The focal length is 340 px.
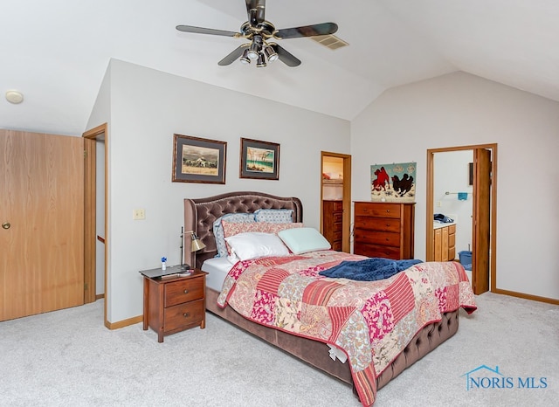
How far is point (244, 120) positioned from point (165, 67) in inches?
48.1

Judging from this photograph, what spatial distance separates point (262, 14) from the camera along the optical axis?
233 centimetres

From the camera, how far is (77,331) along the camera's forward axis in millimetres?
3361

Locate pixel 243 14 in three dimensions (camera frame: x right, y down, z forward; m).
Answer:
(-0.36, -1.88, 3.34)

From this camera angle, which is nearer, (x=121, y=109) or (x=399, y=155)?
(x=121, y=109)

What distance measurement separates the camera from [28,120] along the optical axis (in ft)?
12.1

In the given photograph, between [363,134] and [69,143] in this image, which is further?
[363,134]

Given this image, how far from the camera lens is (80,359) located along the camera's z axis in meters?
2.80

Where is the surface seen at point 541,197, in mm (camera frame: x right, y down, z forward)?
(3402, -74, 4348)

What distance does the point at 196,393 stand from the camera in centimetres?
235

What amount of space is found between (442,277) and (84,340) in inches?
133

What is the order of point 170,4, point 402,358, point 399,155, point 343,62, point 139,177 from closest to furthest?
point 402,358 → point 170,4 → point 139,177 → point 343,62 → point 399,155

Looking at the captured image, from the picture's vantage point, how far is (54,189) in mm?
3908

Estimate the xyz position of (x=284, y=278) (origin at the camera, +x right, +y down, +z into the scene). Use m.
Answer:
(0.04, 0.65, 2.94)

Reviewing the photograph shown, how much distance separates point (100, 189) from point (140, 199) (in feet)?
3.81

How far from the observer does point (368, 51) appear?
13.9 feet

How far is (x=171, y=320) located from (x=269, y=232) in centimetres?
152

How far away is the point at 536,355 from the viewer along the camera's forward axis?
2.91 m

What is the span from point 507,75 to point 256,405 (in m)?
4.30

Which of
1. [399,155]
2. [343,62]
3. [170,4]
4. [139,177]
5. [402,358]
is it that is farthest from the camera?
[399,155]

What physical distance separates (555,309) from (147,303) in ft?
15.5

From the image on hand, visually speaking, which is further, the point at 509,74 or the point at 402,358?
the point at 509,74

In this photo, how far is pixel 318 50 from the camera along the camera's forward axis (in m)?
4.17
